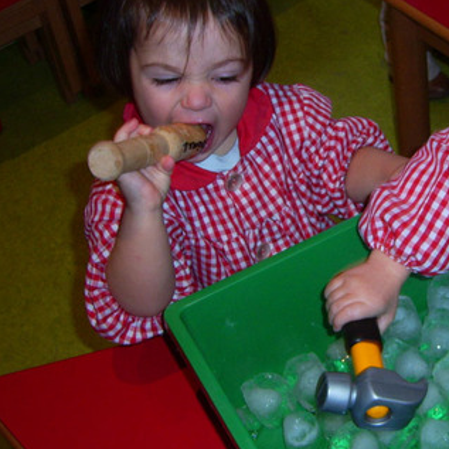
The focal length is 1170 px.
measured depth of the red collar at (244, 132) = 117.8 cm
